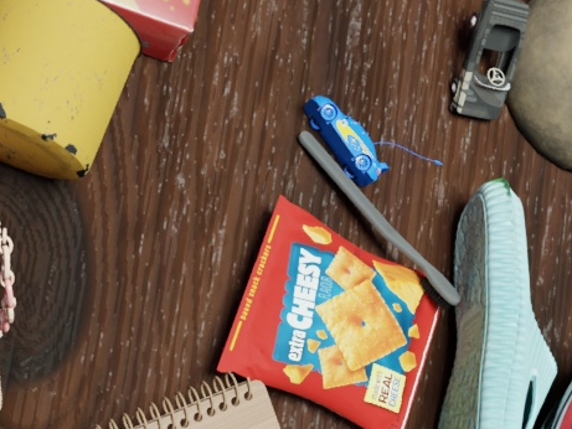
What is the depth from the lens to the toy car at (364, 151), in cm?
82.5
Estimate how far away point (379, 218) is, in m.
0.81
